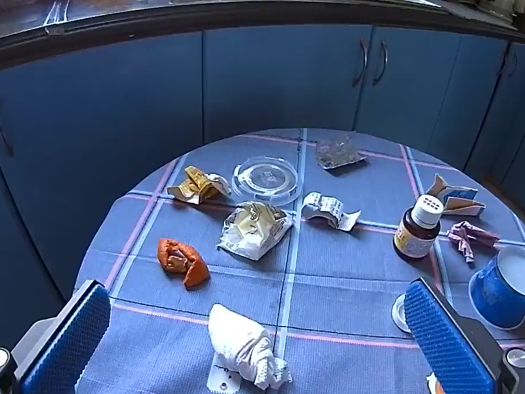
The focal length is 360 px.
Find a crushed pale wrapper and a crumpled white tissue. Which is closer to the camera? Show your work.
Crushed pale wrapper: at (255, 230), depth: about 36.5 cm
Crumpled white tissue: at (249, 348), depth: about 25.4 cm
Depths: 25.4 < 36.5
Closer: crumpled white tissue
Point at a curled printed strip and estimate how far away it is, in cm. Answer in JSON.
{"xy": [330, 211], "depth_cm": 39.5}
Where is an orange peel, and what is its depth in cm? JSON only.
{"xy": [183, 262], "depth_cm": 33.2}
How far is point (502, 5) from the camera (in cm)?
121.3
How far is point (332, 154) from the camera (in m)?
0.497
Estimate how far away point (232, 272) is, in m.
0.345
